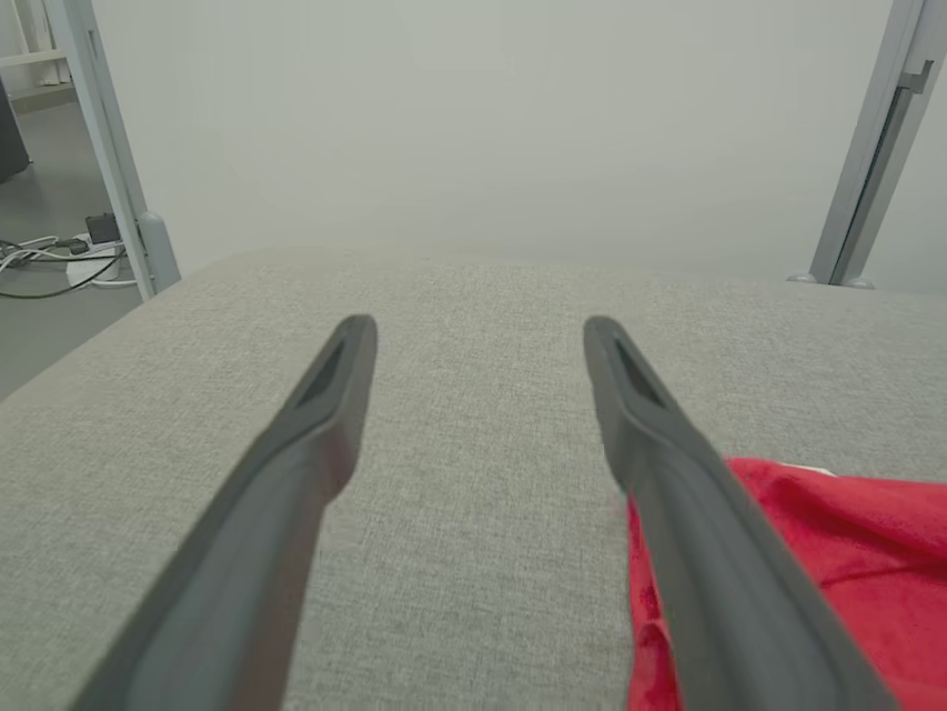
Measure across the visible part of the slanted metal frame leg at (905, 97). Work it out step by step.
Actual size ≈ 6.8 cm
Edges: (870, 86), (926, 104)
Apparent size = √((926 - 870)² + (104 - 86)²) = 59 px
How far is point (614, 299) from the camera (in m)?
0.39
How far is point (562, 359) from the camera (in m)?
0.32
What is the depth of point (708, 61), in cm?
62.7
